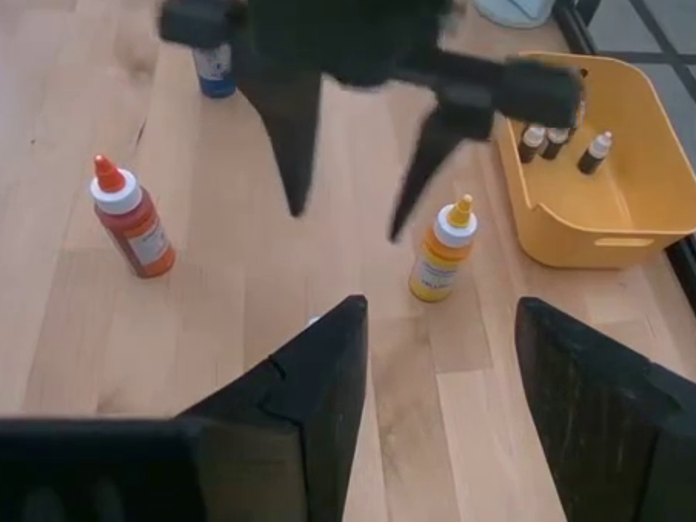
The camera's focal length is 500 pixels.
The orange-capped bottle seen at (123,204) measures 35 millimetres across.
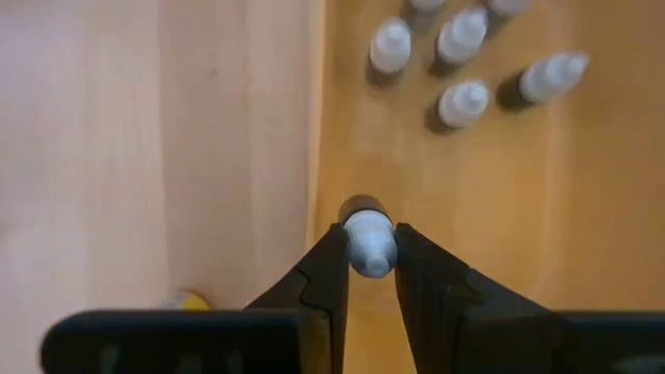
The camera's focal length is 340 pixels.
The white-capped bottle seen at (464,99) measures 23 millimetres across.
